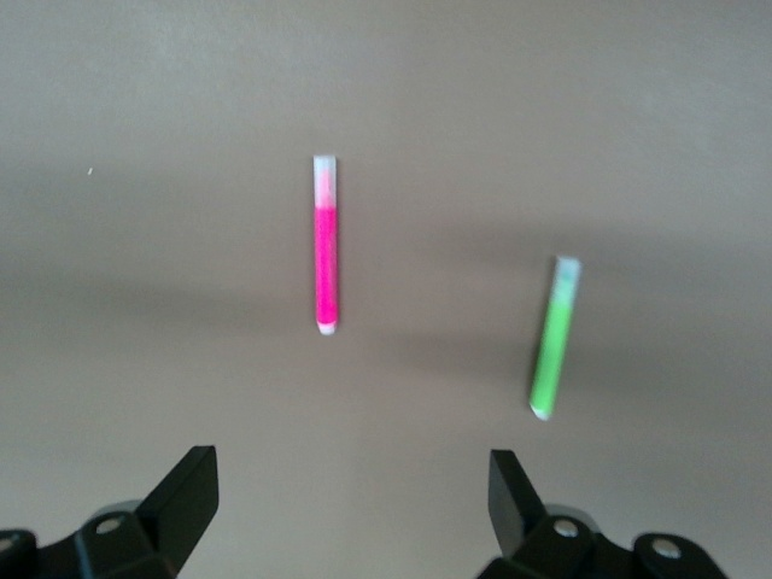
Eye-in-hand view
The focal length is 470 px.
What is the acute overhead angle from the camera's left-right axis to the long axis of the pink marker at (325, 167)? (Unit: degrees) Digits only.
88

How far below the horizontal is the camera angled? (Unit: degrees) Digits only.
72

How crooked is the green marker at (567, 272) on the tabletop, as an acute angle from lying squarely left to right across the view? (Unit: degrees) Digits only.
86

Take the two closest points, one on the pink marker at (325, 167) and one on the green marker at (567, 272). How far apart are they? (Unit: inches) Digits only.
6.4

